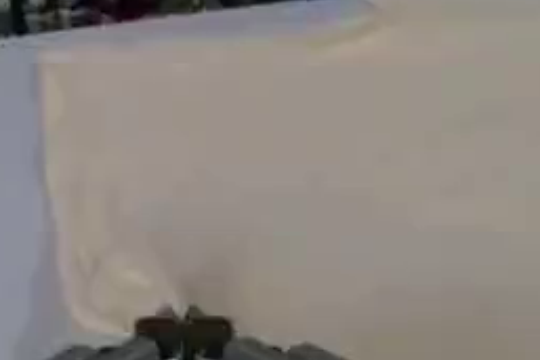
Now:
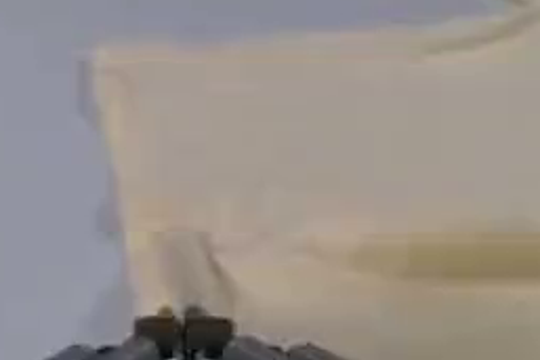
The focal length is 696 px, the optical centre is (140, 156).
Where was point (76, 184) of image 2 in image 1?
[52, 292]
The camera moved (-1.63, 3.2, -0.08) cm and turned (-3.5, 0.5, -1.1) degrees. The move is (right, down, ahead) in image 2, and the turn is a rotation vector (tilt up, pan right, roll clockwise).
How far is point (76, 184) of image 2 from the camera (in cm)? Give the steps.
In image 1: (52, 292)
Lens distortion: small
Corrected for the turn = (52, 292) rotated by (3.5, -0.5, 1.1) degrees = (45, 247)
Disparity in y = 247 − 184 = 63 px
Pixels from centre = 247 − 156 = 91 px
Depth = (focal length × move down − pixels from centre × move ahead) / disparity = (696 × 3.2 − 91 × (-0.08)) / 63 = (2227.2 − (-7.28)) / 63 = 2234.48 / 63 = 35.5 cm
